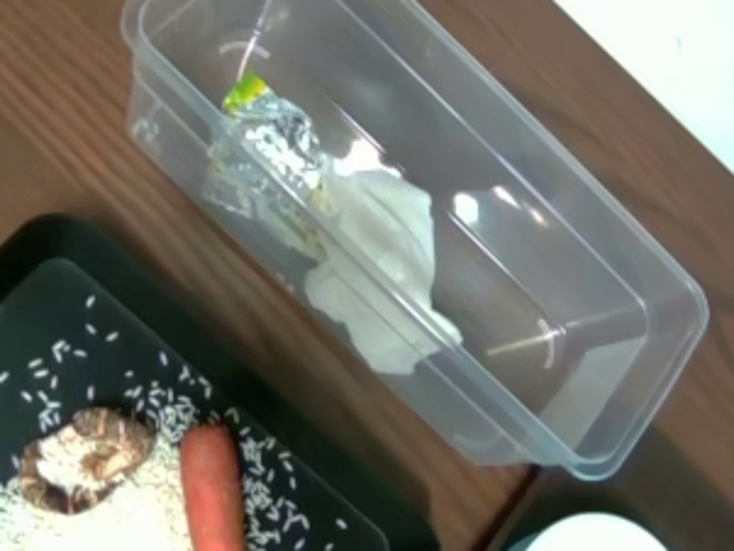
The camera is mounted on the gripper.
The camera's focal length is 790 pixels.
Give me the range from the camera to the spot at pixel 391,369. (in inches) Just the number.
17.7
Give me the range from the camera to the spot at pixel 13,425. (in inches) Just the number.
14.5
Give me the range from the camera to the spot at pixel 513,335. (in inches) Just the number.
19.9
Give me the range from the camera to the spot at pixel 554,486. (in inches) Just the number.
19.0
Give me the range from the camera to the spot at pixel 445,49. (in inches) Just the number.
17.1
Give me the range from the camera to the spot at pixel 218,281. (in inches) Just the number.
17.3
